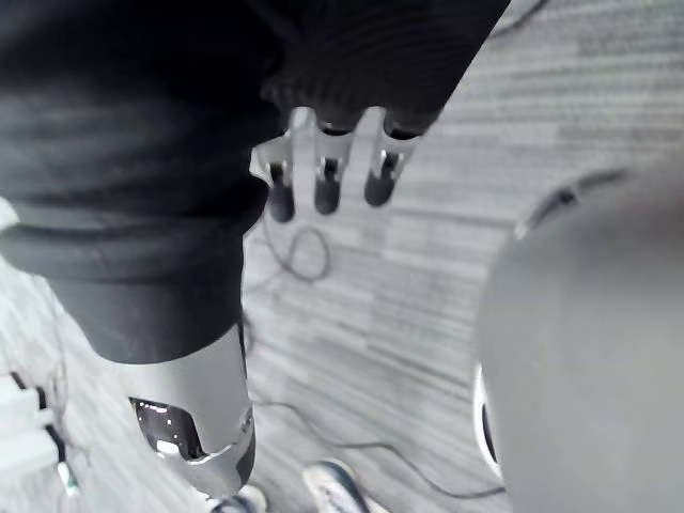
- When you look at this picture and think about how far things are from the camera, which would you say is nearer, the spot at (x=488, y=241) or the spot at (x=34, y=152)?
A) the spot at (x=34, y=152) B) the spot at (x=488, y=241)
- A
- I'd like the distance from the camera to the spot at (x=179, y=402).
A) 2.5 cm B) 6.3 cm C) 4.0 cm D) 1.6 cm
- B
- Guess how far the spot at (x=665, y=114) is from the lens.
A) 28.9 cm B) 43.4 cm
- B
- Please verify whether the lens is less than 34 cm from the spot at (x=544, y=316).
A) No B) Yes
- B
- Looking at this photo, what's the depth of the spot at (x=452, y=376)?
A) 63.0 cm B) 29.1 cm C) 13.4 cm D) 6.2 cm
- A
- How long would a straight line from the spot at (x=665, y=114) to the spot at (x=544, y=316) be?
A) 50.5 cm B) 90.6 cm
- A
